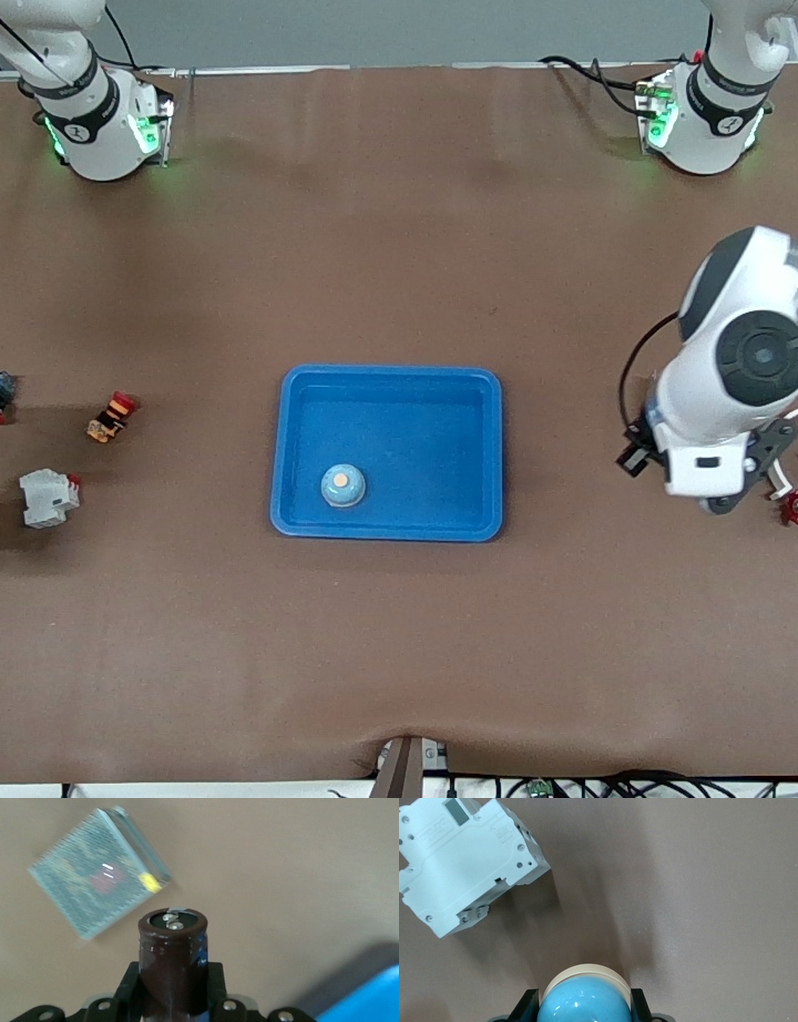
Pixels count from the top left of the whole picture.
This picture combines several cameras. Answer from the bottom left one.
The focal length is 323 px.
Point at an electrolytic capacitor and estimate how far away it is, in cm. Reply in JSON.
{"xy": [171, 958], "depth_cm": 13.1}
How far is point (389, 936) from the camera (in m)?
0.337
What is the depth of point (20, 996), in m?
0.428
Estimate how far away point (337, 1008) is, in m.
0.327
